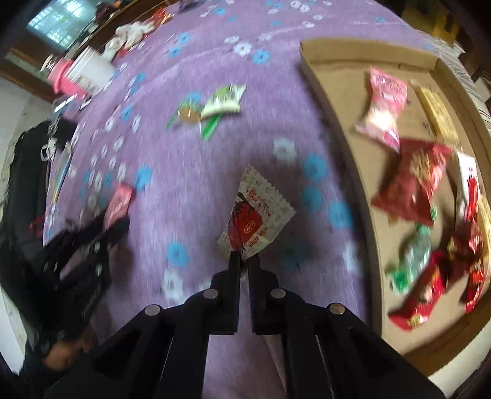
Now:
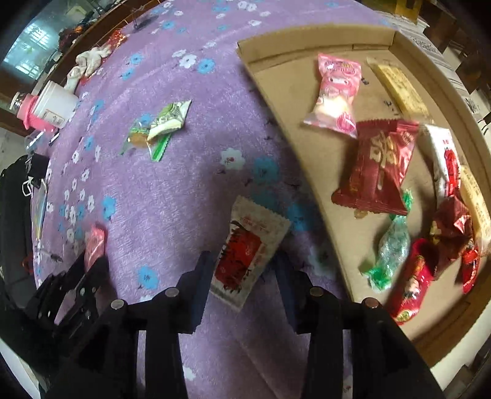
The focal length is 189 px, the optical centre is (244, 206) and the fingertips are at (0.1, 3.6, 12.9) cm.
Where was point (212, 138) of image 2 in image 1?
[266, 127]
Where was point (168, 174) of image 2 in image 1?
[216, 154]
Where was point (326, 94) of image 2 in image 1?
[377, 107]
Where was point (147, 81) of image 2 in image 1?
[197, 62]
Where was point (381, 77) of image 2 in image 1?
[422, 99]
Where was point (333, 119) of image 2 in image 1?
[381, 131]
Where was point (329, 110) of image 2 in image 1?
[378, 122]
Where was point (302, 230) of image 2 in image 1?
[341, 227]
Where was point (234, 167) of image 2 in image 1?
[285, 158]
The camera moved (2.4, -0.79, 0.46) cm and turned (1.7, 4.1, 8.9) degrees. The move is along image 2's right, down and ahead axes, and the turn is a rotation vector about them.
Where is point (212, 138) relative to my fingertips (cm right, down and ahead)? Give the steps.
Same point in image 1: (266, 127)
Lens distortion: too large to triangulate
Estimated depth ~ 14.9 cm
Right of the camera ~ -2.6 cm
Down from the camera ~ -5.7 cm
From the fingertips = (right, down, depth) - fingertips = (-2.6, -5.7, 14.9) - (0.1, 3.6, 12.9) = (-2.7, -9.3, 2.0) cm
Between the fingers? no
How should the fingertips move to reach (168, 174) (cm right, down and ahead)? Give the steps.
Same point in image 1: (216, 154)
Lens distortion: too large to triangulate
Estimated depth ~ 15.4 cm
Right of the camera ~ -6.6 cm
Down from the camera ~ -2.8 cm
From the fingertips = (right, down, depth) - fingertips = (-6.6, -2.8, 15.4) - (0.1, 3.6, 12.9) = (-6.7, -6.4, 2.5) cm
Between the fingers? no
